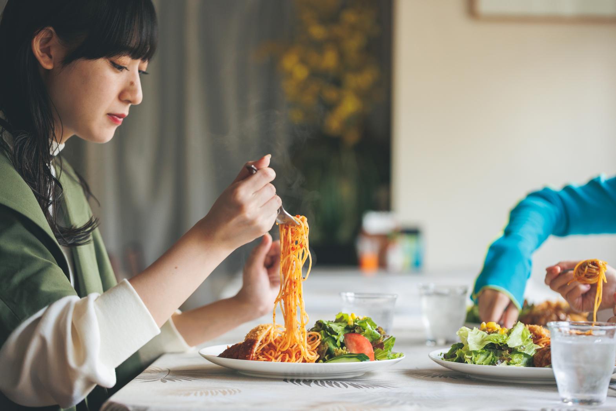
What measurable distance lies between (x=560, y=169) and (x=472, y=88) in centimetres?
72

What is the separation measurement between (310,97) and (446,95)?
3.18 ft

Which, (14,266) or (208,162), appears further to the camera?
(208,162)

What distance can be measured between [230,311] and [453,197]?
8.75 ft

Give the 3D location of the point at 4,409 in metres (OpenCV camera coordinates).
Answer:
(-0.47, 0.32, 0.98)

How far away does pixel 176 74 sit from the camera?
4402 mm

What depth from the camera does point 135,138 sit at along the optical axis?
430cm

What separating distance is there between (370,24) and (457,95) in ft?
3.04

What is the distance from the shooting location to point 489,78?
377cm

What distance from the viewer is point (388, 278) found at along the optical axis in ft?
10.1

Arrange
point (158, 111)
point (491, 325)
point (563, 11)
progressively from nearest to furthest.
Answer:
point (491, 325), point (563, 11), point (158, 111)

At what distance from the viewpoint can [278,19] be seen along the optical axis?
4441 millimetres

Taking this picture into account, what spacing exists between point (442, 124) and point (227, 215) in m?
2.99

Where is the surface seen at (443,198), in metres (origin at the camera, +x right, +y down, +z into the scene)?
(0.82, -0.04, 3.79)

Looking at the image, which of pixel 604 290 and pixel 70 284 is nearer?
pixel 70 284

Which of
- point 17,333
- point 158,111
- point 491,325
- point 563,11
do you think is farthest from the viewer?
point 158,111

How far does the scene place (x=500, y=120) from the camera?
12.4 ft

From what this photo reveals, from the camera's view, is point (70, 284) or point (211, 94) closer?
point (70, 284)

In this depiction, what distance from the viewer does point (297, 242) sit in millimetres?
1150

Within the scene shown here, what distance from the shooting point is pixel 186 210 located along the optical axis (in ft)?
14.3

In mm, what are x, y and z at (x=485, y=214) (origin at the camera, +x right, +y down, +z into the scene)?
(1060, 56, 3777)

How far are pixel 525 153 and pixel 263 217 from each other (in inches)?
122

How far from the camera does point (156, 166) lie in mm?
4367
